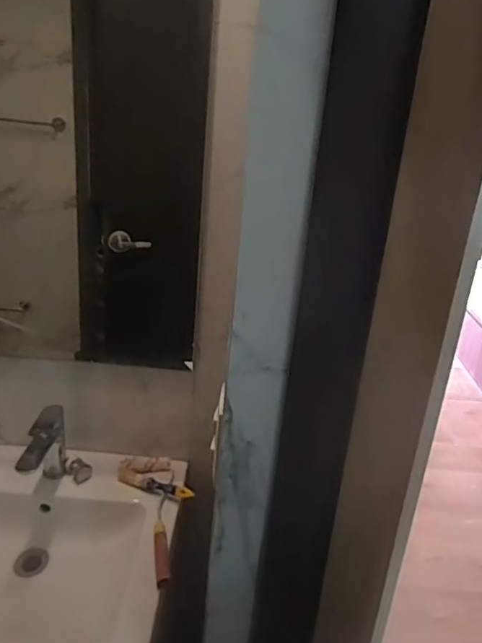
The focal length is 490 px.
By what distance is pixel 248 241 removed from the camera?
0.367 meters

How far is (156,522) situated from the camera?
1.017m

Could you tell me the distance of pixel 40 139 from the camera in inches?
86.47

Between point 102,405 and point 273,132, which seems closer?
point 273,132

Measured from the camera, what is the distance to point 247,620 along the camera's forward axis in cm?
55.0

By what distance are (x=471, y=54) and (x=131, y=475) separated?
1.057 meters

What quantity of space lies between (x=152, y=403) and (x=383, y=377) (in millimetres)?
863

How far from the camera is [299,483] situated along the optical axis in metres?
0.443

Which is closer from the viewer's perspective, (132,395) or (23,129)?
(132,395)

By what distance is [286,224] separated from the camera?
0.357 metres

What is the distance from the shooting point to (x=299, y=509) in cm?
45.7

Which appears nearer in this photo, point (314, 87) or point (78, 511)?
point (314, 87)

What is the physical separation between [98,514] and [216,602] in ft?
2.079

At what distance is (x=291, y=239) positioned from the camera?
0.361 meters

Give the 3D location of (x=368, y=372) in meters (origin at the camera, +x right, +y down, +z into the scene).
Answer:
(0.098, 0.036, 0.375)

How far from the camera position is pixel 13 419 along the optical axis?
123.1cm

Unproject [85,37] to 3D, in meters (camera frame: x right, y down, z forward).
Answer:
(-0.667, -1.219, 1.968)

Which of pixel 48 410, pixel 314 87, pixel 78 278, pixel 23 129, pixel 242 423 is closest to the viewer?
pixel 314 87

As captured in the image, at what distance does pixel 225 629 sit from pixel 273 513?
0.563ft

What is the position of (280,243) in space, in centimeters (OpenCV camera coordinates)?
(3.0, -6.1, 36.4)

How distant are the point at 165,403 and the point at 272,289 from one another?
838 millimetres

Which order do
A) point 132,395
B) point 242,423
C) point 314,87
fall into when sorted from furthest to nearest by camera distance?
point 132,395
point 242,423
point 314,87

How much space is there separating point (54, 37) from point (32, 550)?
196.5 cm
